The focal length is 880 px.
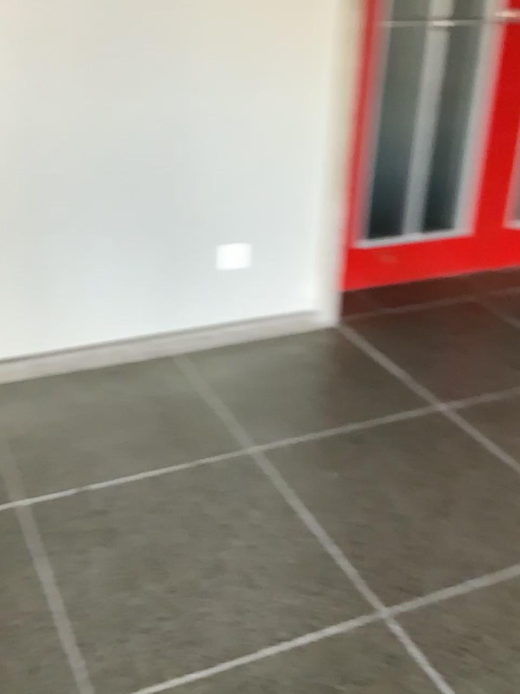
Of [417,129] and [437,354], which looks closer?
[437,354]

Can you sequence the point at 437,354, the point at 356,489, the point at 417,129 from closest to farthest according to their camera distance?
the point at 356,489, the point at 437,354, the point at 417,129

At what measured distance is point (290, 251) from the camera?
125 inches

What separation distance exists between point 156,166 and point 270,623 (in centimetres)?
148

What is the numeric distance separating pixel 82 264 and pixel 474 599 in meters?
1.56

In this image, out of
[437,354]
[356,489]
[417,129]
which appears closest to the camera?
[356,489]

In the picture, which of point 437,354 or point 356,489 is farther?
point 437,354

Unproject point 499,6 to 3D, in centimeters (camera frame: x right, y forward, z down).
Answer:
(94, 338, -133)

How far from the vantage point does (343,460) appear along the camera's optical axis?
257 centimetres

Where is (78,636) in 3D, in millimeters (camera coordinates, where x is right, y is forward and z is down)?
(-390, 1921, 617)

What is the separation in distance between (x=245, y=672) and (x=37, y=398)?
4.08 ft

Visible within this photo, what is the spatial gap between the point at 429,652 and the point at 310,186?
1669mm

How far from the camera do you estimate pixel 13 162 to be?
2596 mm

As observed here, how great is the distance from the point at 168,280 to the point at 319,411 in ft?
2.26

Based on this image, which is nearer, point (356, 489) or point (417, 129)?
point (356, 489)

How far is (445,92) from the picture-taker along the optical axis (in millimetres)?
3485

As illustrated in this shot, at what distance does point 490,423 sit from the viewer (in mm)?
2797

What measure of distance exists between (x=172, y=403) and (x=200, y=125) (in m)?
0.90

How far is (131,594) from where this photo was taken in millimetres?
2037

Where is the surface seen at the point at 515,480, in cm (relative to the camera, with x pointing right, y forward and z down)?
(72, 252, 37)

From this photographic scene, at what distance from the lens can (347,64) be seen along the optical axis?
9.53 feet

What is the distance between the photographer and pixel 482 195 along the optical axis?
3.74 m

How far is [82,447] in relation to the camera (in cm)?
254
